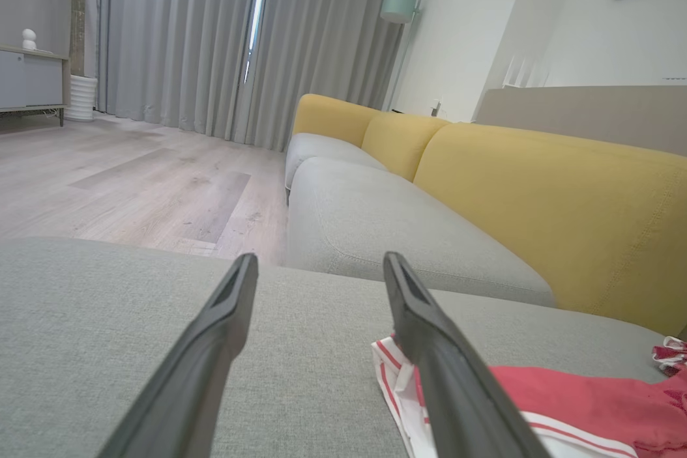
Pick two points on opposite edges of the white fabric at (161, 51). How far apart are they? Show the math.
Physical span ~ 137.9 cm
Opposite edges: (101, 42), (241, 64)
Span in pixels = sqrt((241 - 101)**2 + (64 - 42)**2) = 142 px
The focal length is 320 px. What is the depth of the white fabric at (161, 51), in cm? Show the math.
Depth = focal length * physical span / span in pixels = 320 * 137.9 / 142 = 310.8 cm
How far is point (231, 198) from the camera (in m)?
1.75
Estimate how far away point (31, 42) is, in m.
2.09
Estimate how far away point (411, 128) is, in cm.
181.1
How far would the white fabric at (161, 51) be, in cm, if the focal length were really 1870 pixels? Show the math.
Depth = focal length * physical span / span in pixels = 1870 * 137.9 / 142 = 1816.0 cm
